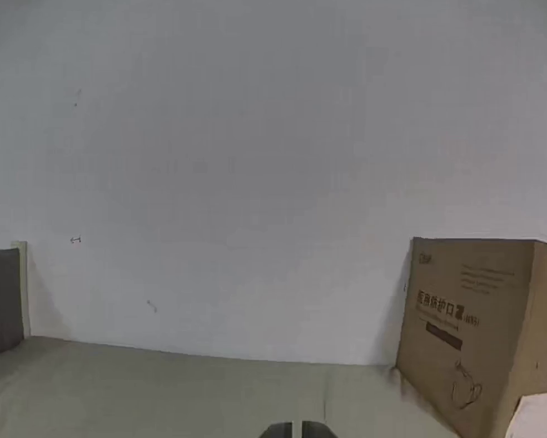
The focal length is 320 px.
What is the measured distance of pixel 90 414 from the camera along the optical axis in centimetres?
54.1

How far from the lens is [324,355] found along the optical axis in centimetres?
103.7

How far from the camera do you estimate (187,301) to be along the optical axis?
1.044 m

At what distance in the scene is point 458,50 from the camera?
3.746 ft

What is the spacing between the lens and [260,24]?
1.128 m

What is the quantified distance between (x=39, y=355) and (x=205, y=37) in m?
1.285

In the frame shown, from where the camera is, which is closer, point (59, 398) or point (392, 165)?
point (59, 398)

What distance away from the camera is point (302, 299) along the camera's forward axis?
41.45 inches

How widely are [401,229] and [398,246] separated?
0.066 meters

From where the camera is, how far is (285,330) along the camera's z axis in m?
1.043

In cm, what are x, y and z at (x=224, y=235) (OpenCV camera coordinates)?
(-16.4, 5.3, 106.5)

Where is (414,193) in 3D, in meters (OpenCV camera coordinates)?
(0.509, -0.109, 1.090)

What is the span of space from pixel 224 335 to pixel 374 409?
570mm

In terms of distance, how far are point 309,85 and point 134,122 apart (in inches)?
25.15

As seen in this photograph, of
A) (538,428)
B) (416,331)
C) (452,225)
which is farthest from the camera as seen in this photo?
(452,225)

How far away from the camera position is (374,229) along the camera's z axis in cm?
107.7

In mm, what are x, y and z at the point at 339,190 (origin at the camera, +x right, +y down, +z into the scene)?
(227, -105, 1085)

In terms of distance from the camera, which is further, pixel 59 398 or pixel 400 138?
pixel 400 138

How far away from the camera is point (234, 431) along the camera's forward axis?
1.838ft

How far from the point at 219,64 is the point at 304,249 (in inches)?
29.71

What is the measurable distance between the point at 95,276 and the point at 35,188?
0.463 meters

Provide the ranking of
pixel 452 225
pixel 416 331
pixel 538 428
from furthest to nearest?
pixel 452 225, pixel 416 331, pixel 538 428
